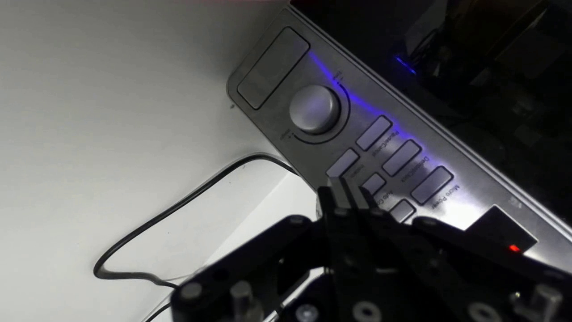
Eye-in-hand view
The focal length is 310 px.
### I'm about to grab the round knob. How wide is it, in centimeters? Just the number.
3.4

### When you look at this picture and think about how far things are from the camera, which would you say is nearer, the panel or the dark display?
dark display

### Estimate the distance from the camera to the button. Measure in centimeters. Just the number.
19.2

